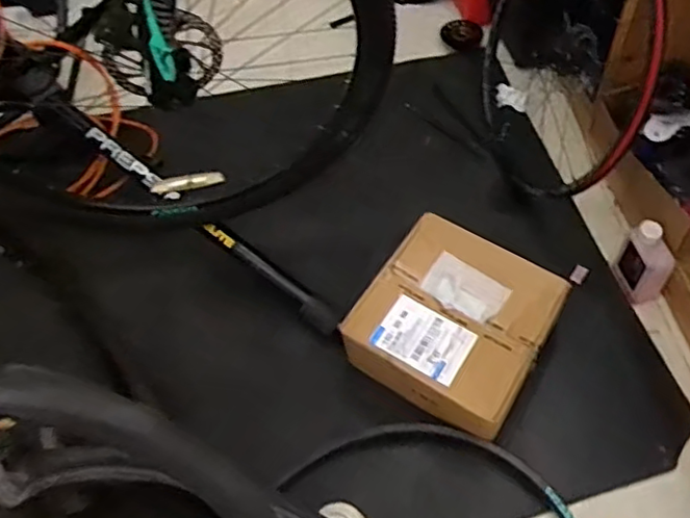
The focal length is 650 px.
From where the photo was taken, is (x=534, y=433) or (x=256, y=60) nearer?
(x=256, y=60)

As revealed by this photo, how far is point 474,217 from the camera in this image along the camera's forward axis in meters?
1.476

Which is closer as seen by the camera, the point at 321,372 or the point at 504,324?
the point at 504,324

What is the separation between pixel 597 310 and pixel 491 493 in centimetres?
37.2

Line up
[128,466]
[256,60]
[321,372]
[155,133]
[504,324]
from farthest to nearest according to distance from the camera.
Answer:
[155,133] > [321,372] > [504,324] > [256,60] > [128,466]

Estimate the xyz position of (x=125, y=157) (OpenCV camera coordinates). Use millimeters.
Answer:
(-396, -191, 1244)

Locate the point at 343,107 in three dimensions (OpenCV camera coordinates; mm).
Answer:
(0, -256, 1081)

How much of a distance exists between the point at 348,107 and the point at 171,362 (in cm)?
51.3

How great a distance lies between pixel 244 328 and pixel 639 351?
69.8 cm

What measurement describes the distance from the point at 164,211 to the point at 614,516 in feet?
2.876

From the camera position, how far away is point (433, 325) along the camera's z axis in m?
1.056

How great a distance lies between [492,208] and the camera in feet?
4.808

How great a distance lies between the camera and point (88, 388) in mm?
562

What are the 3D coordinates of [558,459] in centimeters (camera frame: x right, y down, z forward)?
(34.9, 32.2, 106.6)

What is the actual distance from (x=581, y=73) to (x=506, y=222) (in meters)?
0.389

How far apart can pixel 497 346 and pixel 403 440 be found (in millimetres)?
216

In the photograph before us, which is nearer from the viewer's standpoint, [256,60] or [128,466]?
[128,466]

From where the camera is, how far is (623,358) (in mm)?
1126

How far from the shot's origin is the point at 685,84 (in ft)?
3.642

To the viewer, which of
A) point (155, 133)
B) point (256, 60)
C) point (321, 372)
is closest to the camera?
point (256, 60)

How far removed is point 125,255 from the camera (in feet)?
3.741

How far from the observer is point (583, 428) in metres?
1.083

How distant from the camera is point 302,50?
99.9cm
